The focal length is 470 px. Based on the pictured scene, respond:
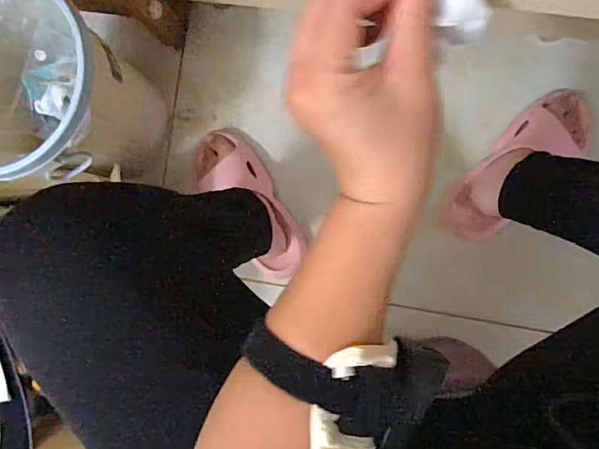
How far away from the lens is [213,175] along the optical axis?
2.373 ft

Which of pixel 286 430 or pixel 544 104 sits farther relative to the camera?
pixel 544 104

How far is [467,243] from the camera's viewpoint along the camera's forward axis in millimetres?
708

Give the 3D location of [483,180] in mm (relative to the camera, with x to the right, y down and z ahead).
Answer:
(262, -63, 667)

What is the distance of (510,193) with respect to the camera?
615 mm

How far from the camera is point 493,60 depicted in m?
0.715

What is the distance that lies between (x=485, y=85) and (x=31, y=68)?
661 millimetres

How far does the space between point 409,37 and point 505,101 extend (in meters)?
0.589

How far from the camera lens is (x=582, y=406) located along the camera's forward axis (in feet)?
1.266

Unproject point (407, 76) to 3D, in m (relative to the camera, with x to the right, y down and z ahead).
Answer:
(0.050, -0.068, 0.217)

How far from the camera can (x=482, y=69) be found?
0.723 metres

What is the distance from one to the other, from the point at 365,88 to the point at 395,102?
16 mm

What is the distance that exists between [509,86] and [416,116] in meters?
0.589

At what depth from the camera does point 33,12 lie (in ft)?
2.035

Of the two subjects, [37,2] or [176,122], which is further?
[176,122]

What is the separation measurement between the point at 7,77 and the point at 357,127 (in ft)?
2.028

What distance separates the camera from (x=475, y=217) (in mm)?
704

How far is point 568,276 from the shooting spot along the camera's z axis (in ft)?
2.108

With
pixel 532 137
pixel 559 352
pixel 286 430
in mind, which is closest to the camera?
pixel 286 430

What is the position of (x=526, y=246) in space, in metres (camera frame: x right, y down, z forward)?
(0.327, 0.032, 0.672)

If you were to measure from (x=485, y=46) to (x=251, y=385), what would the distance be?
0.653 meters

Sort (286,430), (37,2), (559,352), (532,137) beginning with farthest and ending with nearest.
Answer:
(532,137) > (37,2) > (559,352) > (286,430)

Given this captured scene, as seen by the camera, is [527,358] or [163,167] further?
[163,167]
